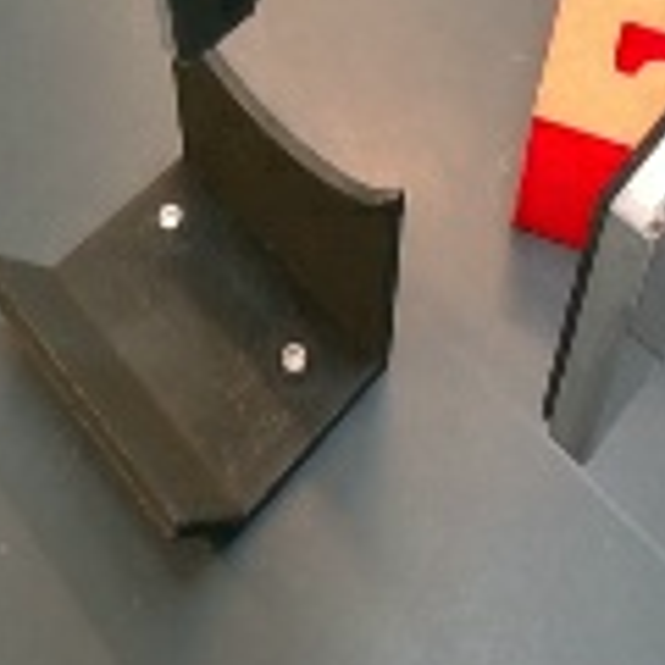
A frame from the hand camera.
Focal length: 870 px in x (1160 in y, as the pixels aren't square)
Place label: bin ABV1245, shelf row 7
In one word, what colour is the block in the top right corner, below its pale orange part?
Red

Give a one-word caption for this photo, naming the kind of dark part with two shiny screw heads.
Bracket

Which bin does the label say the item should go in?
It should go in bin ABV1245.

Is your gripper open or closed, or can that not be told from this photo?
I can't tell from this photo, because not enough of my gripper is clearly in view.

So is the spot near (207, 351) further from the camera than 18in, would you say?
Nope.

